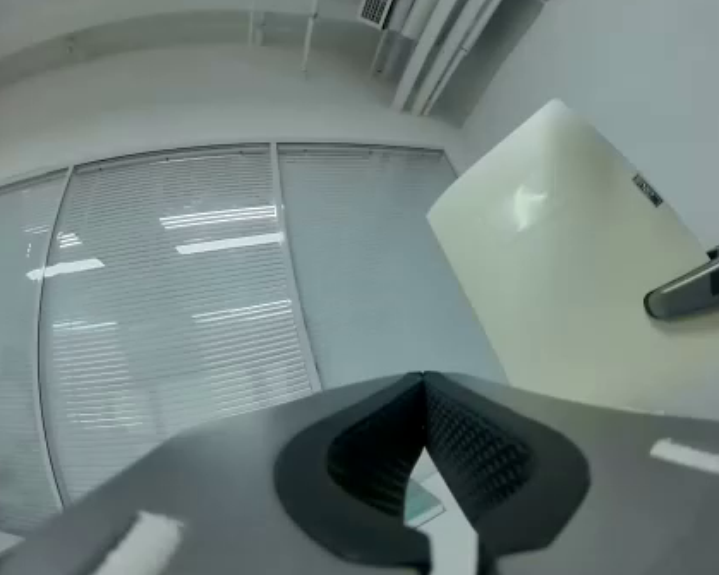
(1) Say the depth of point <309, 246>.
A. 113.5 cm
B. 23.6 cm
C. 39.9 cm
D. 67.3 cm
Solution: A.
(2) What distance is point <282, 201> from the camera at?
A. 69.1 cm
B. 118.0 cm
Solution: B.
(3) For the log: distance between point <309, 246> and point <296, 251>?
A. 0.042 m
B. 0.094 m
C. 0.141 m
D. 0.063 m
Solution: D.
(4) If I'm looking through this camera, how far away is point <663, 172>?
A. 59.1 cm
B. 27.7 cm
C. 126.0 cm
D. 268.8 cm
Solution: A.
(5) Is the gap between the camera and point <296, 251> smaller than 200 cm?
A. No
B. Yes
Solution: B.
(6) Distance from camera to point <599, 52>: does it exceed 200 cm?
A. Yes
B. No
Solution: B.
